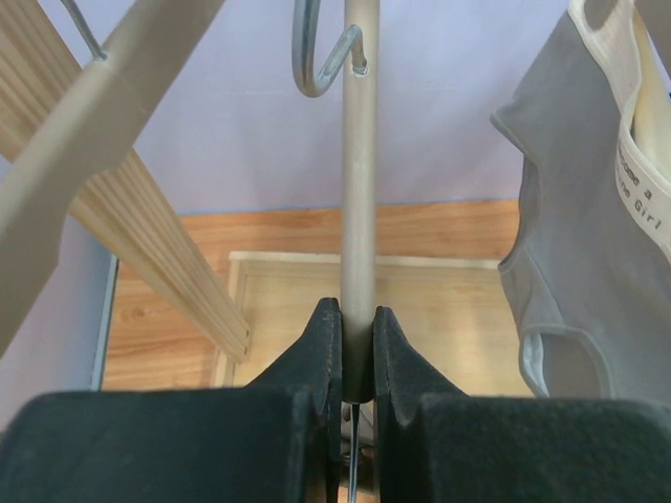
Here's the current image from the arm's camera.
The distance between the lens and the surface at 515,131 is 31.2 centimetres.
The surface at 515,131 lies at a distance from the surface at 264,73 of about 27.8 centimetres.
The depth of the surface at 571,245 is 28.8 centimetres.
